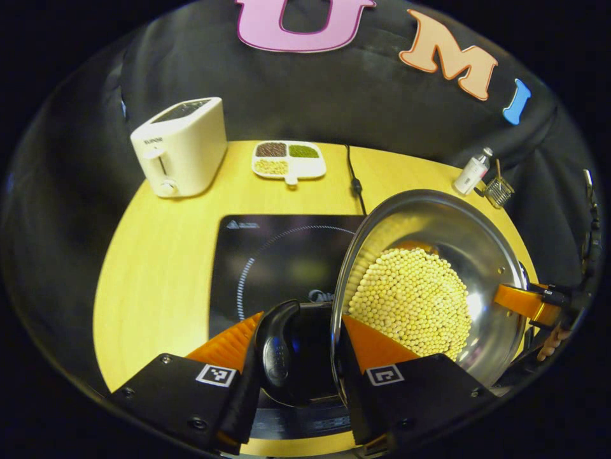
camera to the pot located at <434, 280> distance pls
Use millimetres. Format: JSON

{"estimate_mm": 193}

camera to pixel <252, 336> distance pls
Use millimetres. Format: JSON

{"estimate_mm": 102}

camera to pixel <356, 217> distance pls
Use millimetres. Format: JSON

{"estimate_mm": 293}

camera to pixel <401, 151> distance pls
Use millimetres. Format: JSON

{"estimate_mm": 543}

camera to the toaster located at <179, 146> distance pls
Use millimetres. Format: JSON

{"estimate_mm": 247}

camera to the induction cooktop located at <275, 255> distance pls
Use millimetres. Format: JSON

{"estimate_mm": 238}

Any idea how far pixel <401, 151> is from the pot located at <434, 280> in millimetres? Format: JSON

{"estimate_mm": 513}

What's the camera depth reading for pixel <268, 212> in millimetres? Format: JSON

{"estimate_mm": 341}

